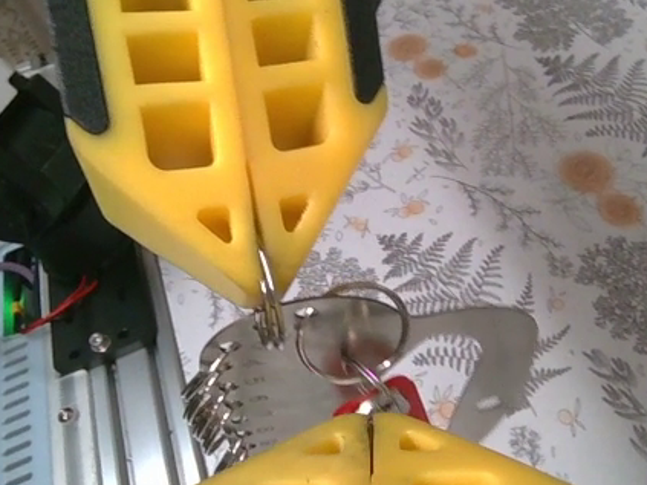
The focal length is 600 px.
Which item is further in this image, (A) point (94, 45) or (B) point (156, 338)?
(B) point (156, 338)

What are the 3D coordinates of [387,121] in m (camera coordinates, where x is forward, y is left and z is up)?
(0.506, -0.055, 0.104)

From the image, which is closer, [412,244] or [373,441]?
[373,441]

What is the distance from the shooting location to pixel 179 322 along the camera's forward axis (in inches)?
16.94

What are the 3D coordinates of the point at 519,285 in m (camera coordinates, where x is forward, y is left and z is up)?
(0.391, -0.130, -0.028)

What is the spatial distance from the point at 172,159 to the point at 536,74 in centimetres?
47.3

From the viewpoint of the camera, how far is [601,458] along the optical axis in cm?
32.1

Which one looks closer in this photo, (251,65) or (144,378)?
(251,65)

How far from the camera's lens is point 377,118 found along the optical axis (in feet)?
0.331

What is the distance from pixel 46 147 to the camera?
0.373 m

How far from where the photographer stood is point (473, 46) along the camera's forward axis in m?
0.540

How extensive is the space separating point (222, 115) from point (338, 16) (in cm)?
2.6

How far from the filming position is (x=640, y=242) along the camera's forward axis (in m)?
0.390

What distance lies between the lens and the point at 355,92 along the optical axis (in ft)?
0.325

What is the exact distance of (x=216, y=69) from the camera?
0.304 ft

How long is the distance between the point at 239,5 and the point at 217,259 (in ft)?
0.132

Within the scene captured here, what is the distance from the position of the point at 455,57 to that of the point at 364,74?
0.474 meters

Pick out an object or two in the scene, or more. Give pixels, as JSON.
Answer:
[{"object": "keyring", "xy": [404, 317]}]
